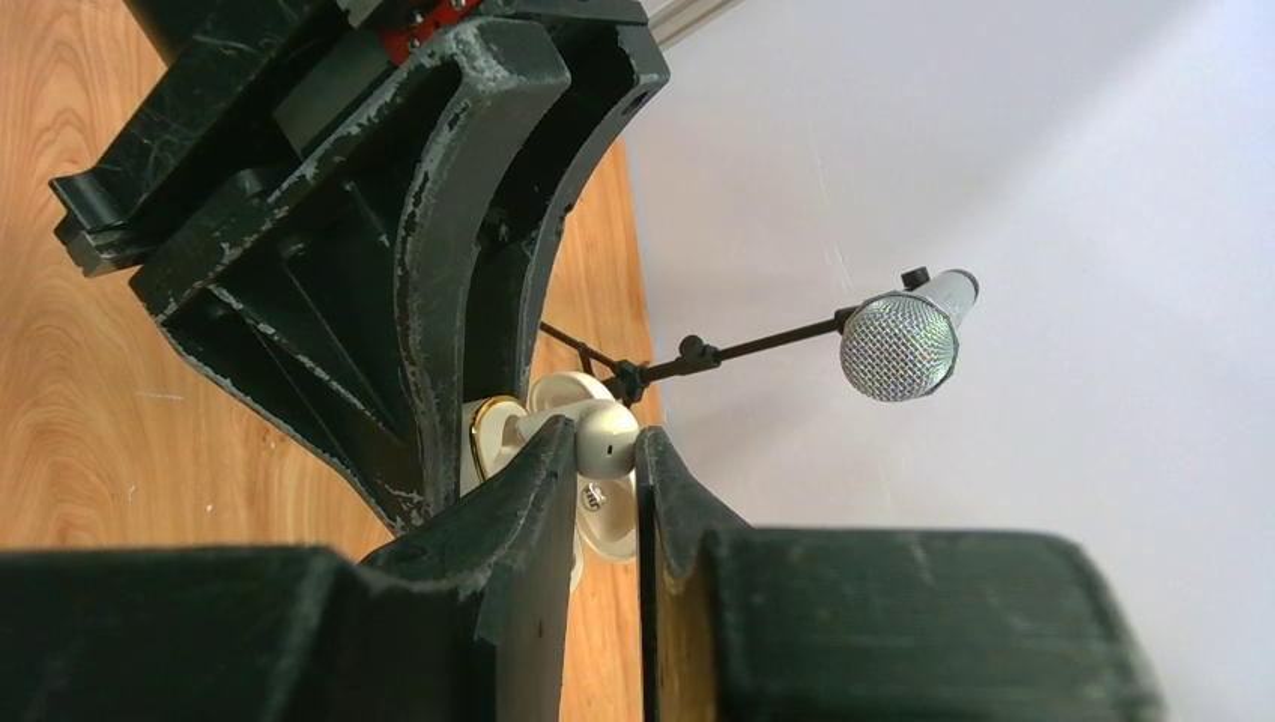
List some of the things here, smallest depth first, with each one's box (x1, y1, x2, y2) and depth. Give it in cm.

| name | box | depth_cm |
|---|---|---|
| silver microphone | [840, 271, 979, 402] | 26.6 |
| black microphone stand | [540, 268, 929, 406] | 60.8 |

